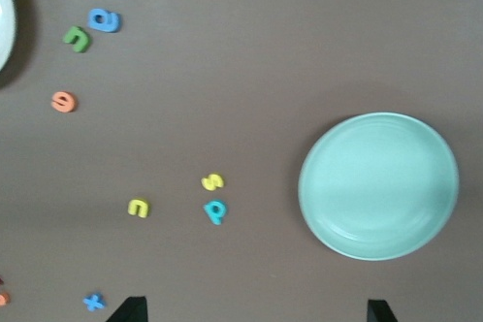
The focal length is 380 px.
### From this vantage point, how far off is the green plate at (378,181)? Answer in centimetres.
approx. 49.4 centimetres

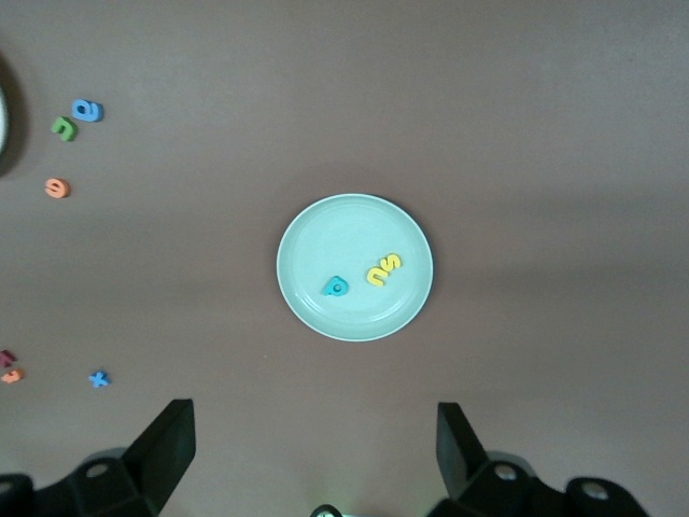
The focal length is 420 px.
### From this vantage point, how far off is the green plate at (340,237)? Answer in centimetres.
approx. 54.1 centimetres

